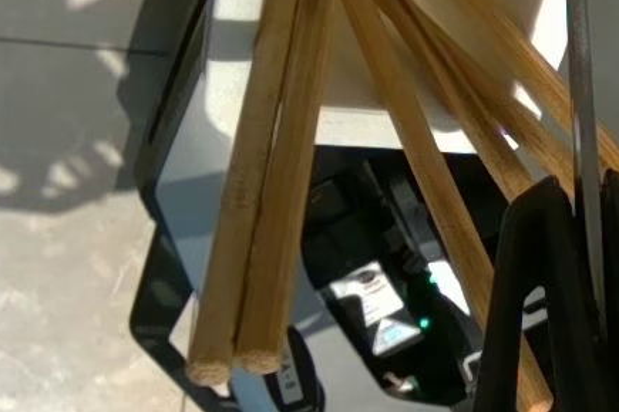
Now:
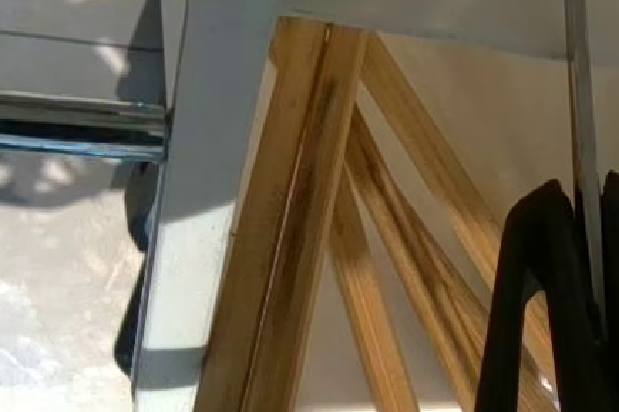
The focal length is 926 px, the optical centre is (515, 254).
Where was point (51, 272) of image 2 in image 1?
[60, 278]
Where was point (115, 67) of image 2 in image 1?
[115, 70]
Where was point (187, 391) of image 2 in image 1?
[236, 63]
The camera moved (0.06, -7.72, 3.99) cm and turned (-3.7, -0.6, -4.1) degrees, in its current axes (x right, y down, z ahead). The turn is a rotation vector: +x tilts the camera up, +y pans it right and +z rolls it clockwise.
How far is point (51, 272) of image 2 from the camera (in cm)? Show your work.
In image 1: (60, 278)
Lens distortion: small
With the camera's turn undone = (60, 278) rotated by (3.7, 0.6, 4.1) degrees = (73, 186)
Parallax in y = 186 − 272 = -86 px
Pixels from centre = 186 − 254 = -68 px
Depth = (focal length × move down − pixels from centre × move ahead) ÷ parallax = (926 × (-7.72) − (-68) × 3.99) ÷ (-86) = (-7148.72 − (-271.32)) ÷ (-86) = -6877.4 ÷ (-86) = 80.0 cm
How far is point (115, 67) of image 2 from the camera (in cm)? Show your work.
In image 1: (115, 70)
Lens distortion: small
With the camera's turn undone = (115, 70) rotated by (3.7, 0.6, 4.1) degrees = (137, -20)
Parallax in y = -20 − 67 = -87 px
Pixels from centre = -20 − 254 = -274 px
Depth = (focal length × move down − pixels from centre × move ahead) ÷ parallax = (926 × (-7.72) − (-274) × 3.99) ÷ (-87) = (-7148.72 − (-1093.26)) ÷ (-87) = -6055.46 ÷ (-87) = 69.6 cm
